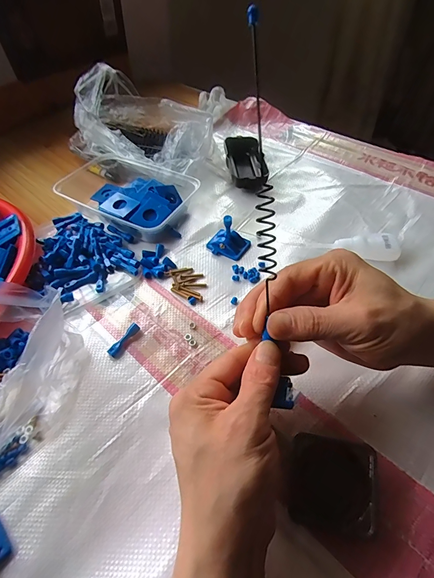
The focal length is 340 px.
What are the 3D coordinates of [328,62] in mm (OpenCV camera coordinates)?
(428, -871, 1304)

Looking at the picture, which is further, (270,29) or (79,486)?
(270,29)

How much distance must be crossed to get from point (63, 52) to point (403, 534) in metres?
0.867

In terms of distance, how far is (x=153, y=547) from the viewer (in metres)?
0.225

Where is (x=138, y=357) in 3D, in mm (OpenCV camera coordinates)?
(-74, 64, 319)

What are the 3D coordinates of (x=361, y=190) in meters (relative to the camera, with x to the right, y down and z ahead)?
(0.193, -0.133, 0.455)

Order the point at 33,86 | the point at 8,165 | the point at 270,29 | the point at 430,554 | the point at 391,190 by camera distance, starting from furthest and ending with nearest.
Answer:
the point at 270,29, the point at 33,86, the point at 8,165, the point at 391,190, the point at 430,554

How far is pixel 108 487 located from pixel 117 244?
0.261 meters

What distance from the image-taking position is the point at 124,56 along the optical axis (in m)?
0.723

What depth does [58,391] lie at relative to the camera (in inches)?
11.51

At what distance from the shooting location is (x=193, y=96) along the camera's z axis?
2.299 ft

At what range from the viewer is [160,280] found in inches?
14.84

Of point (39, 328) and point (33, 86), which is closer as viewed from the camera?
point (39, 328)

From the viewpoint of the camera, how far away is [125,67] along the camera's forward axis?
73.3 centimetres

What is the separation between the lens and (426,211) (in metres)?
0.421

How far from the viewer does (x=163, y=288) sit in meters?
0.370

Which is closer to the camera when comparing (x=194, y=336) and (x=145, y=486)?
(x=145, y=486)

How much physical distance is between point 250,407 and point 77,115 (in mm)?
537

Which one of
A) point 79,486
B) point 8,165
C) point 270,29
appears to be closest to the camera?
point 79,486

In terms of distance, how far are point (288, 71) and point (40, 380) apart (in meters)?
1.385

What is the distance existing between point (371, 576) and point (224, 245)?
305 millimetres

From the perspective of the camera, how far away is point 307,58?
1.245 m

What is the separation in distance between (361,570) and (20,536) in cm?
22.6
